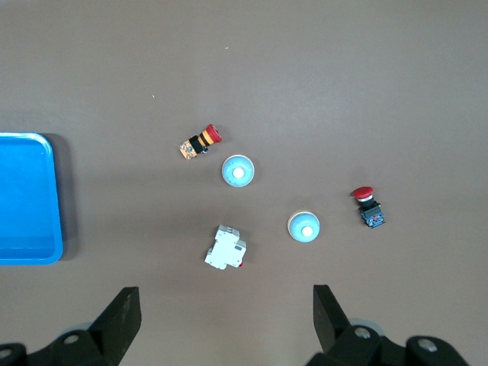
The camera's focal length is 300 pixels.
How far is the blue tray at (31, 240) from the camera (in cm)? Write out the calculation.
Physical size ≈ 26.2 cm
Edges: (31, 133), (31, 264)
Apparent size = 264 − 133 = 131 px
Depth = focal length × physical size / apparent size = 300 × 26.2 / 131 = 60.0 cm
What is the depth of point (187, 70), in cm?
55.9
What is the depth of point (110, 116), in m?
0.57
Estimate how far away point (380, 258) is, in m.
0.62
